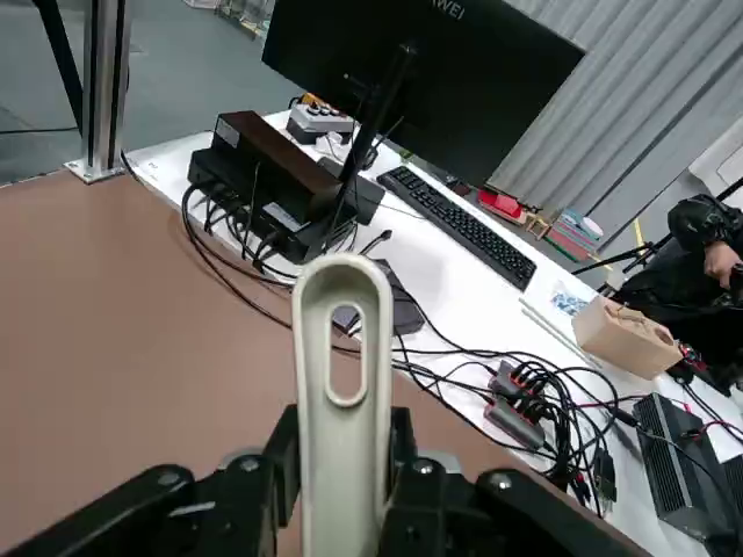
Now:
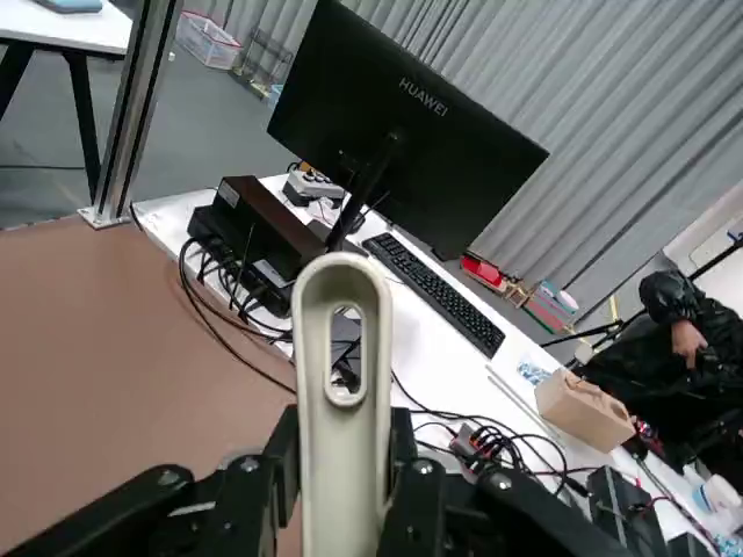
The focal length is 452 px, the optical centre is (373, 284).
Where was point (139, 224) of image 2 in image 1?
[135, 175]
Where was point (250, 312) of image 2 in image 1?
[265, 261]
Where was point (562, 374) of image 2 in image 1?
[601, 302]
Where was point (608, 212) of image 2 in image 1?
[633, 129]
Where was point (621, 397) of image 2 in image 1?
[662, 321]
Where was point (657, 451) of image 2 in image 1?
[702, 375]
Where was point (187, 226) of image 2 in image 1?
[187, 173]
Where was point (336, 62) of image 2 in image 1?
out of view
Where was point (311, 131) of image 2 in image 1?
[311, 54]
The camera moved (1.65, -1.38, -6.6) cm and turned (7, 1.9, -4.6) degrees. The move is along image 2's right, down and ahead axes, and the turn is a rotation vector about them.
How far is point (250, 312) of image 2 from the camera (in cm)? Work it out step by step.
Same point in image 1: (265, 261)
Lens distortion: small
With the camera's turn undone = (265, 261) rotated by (-7, -1.9, 4.6) degrees = (249, 307)
Shift in y = 307 − 312 = -5 px, too small to triangulate
Estimated depth ≈ 80.2 cm
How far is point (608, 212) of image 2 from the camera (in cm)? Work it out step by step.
Same point in image 1: (633, 129)
Lens distortion: small
With the camera's turn undone = (633, 129) rotated by (-7, -1.9, 4.6) degrees = (615, 210)
Shift in x = 615 − 608 = 7 px, too small to triangulate
Estimated depth ≈ 335.5 cm
